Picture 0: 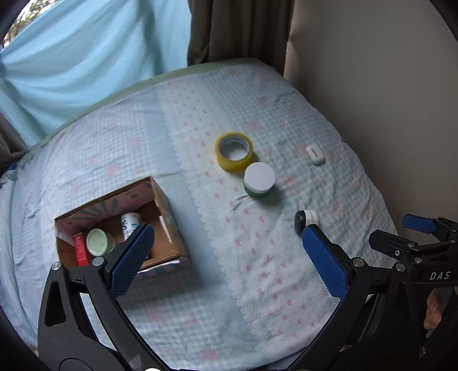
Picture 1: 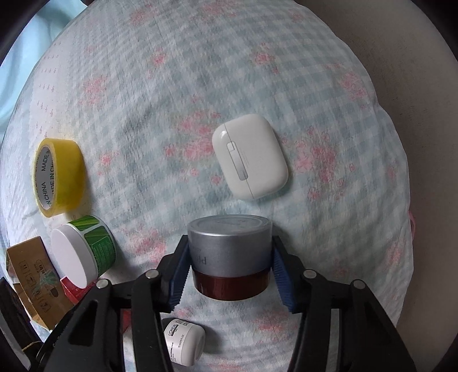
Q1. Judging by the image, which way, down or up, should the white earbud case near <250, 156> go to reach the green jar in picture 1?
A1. Down

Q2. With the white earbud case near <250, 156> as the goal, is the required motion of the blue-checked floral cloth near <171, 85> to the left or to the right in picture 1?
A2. Right

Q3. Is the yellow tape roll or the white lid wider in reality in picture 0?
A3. The yellow tape roll

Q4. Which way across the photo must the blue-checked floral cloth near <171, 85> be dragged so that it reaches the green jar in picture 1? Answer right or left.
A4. Left

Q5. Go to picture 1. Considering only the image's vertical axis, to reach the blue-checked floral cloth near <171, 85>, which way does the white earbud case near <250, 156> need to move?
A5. Up

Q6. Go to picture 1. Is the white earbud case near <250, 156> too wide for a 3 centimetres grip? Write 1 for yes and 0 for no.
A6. 1

